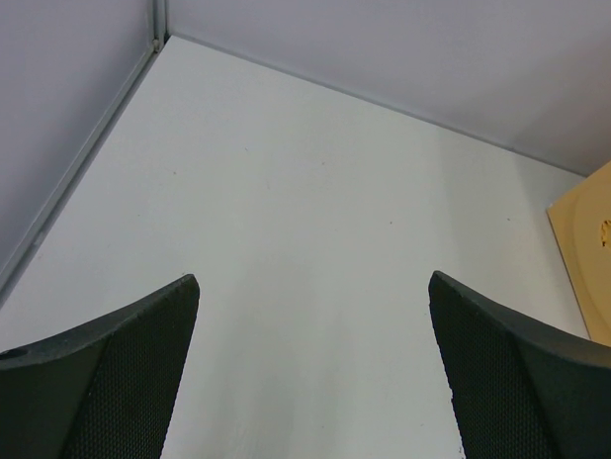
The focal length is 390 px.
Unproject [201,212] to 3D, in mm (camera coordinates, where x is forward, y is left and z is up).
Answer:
(542, 145, 24)

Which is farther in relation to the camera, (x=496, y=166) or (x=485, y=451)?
(x=496, y=166)

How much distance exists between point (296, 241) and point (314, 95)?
0.334 meters

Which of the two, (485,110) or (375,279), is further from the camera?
(485,110)

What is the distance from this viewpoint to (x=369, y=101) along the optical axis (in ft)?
2.591

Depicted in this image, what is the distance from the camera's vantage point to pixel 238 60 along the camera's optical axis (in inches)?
29.18

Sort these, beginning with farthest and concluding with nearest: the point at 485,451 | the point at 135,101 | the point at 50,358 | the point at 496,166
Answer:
1. the point at 496,166
2. the point at 135,101
3. the point at 485,451
4. the point at 50,358

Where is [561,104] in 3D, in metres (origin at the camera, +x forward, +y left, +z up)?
(0.757, -0.512, 0.251)

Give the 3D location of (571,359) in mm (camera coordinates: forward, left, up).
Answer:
(66, -46, -23)

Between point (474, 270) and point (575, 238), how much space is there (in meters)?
0.224

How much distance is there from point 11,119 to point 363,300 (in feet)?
1.532

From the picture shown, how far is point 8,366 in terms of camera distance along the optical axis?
6.5 centimetres

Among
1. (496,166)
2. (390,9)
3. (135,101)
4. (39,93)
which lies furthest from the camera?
(496,166)

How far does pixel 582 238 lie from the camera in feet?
2.176

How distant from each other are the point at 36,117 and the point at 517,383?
1.802ft

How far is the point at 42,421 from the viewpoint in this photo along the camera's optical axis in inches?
2.62

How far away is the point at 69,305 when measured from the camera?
43.4cm

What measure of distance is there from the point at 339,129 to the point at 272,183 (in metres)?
0.196

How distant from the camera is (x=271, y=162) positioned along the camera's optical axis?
62.5cm

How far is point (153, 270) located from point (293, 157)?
288 mm

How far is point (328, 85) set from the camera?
78.0 centimetres

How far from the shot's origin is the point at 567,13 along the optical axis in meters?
0.626
